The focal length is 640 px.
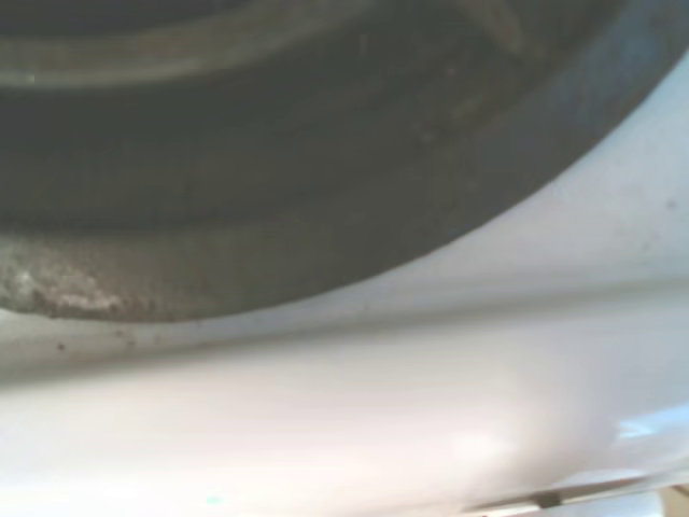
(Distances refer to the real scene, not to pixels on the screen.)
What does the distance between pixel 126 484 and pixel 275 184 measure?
0.165 ft

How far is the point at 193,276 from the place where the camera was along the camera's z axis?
0.099 meters

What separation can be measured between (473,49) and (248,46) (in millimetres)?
37

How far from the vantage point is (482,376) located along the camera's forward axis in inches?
3.95

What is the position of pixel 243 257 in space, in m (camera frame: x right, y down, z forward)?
(-0.017, -0.001, 0.099)

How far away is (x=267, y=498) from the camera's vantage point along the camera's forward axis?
0.338 ft

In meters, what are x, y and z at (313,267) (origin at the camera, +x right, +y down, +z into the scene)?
(-0.006, 0.001, 0.100)

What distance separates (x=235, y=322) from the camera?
104 millimetres

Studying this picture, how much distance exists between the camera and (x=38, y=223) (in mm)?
98

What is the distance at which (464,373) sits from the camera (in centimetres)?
10.0

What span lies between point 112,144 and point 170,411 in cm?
4.3

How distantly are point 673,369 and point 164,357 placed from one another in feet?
0.260

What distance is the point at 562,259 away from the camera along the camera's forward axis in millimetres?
108

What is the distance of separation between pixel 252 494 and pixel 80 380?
3.2cm

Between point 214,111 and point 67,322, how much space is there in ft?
0.136

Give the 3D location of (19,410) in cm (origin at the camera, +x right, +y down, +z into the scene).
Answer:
(-4.9, 2.2, 9.5)

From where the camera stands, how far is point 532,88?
10.2 centimetres

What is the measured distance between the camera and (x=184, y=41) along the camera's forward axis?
0.090 m
